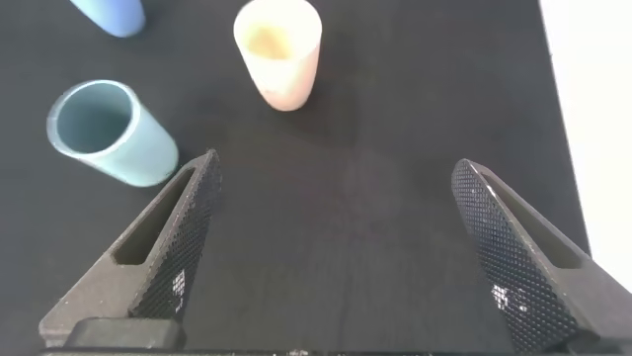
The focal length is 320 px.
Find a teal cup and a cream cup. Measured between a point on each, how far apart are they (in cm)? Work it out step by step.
Teal cup: pixel (109, 133), depth: about 32.2 cm
Cream cup: pixel (279, 62), depth: about 27.8 cm
Offset across the image: about 18.6 cm
Depth offset = 32.2 - 27.8 = 4.4 cm
Total distance = sqrt(offset across the image^2 + depth offset^2) = sqrt(18.6^2 + 4.4^2) = 19.1 cm
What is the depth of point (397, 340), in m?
0.298
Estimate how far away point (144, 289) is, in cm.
7.2
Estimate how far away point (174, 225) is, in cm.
9.0
